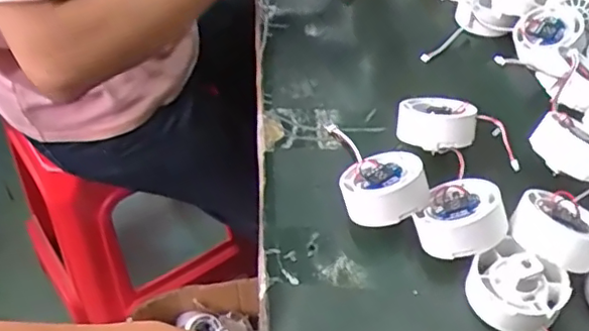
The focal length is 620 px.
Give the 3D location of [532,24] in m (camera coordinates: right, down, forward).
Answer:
(0.202, -0.120, 0.526)

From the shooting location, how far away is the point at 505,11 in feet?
1.83

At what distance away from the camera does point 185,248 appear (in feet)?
4.75

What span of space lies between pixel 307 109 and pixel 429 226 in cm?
17.4

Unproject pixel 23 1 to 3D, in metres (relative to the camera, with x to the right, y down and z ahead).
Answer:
(-0.221, -0.134, 0.504)

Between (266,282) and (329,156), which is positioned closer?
(266,282)

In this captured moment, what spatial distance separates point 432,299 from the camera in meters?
0.38

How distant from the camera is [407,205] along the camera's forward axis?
38.4 centimetres

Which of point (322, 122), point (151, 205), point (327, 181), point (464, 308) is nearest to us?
point (464, 308)

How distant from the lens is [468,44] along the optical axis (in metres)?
0.57

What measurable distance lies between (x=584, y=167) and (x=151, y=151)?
0.56m

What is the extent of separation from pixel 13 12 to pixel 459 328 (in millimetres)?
423

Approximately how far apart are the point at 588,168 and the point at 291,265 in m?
0.21

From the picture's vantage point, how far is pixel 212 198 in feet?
2.89

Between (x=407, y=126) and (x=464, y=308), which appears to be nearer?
(x=464, y=308)

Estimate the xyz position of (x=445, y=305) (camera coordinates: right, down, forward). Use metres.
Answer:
(0.091, 0.084, 0.372)

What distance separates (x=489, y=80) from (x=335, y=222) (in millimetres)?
221

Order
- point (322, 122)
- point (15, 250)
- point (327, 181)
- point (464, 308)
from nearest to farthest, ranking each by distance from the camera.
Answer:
point (464, 308), point (327, 181), point (322, 122), point (15, 250)

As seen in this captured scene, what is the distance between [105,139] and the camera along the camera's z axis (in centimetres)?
80.6

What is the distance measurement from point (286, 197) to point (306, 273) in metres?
0.06

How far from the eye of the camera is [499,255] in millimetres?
375

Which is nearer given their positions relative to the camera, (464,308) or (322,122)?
(464,308)

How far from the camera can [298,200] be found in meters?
0.43
